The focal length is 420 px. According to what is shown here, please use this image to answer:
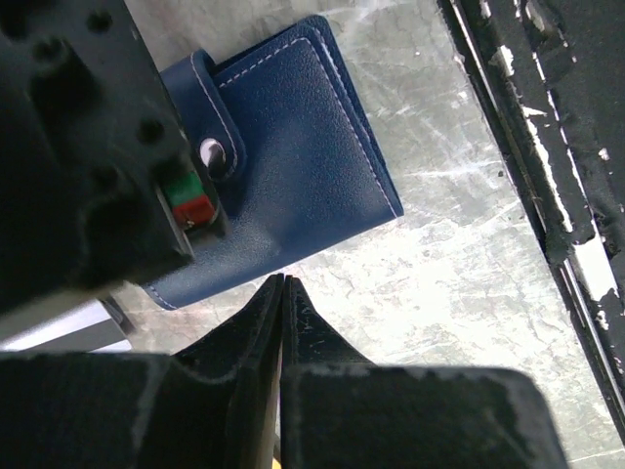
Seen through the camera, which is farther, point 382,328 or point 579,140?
point 382,328

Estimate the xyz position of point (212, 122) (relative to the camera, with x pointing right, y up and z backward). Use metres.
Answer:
(-0.029, 0.032, -0.121)

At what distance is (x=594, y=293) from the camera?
0.583ft

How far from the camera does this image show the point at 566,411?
0.680 ft

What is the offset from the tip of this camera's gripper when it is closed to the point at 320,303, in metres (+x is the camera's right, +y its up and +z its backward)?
(0.014, -0.012, -0.040)

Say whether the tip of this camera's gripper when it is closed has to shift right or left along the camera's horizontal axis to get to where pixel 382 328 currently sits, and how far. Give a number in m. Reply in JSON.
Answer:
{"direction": "right", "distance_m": 0.042}

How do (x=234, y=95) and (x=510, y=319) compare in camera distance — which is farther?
(x=510, y=319)

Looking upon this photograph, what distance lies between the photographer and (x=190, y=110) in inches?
4.76

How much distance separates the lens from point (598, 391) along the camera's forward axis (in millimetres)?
201

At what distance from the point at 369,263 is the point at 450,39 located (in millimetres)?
88

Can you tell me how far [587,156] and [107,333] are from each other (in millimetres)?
212

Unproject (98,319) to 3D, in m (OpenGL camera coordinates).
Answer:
(-0.098, -0.039, -0.189)

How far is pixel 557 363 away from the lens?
195 millimetres

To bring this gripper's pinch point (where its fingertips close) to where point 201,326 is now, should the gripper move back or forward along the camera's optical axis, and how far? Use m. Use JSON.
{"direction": "forward", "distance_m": 0.049}

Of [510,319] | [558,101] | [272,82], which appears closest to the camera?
[272,82]

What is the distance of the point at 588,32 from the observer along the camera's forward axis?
13.7 centimetres

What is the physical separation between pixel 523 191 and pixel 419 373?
0.491ft

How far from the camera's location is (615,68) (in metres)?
0.141

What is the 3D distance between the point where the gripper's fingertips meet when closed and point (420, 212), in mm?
62

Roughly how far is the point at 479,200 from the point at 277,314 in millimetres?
100

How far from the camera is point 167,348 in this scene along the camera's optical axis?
0.673ft

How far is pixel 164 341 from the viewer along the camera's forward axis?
203 millimetres

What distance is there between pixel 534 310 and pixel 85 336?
0.669ft

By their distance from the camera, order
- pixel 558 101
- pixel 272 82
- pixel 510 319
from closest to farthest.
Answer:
pixel 272 82 → pixel 558 101 → pixel 510 319

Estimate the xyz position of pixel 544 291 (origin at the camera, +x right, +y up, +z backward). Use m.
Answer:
(0.098, -0.024, -0.180)

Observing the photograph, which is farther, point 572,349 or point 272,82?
point 572,349
